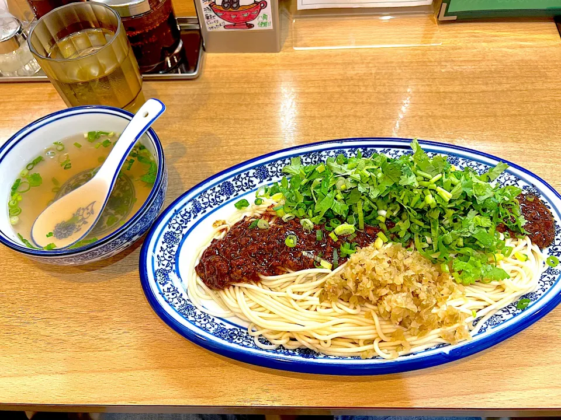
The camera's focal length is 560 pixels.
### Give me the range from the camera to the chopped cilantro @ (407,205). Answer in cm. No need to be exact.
Approximately 37 cm.

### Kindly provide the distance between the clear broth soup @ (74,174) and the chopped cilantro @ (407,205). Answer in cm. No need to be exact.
Approximately 24 cm.

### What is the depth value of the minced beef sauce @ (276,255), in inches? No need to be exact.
Approximately 15 in.

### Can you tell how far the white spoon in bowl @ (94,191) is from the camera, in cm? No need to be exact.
Approximately 40 cm.

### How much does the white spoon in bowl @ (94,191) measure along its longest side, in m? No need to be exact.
Approximately 0.13 m.

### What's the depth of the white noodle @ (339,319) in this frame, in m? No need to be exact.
Approximately 0.37 m.

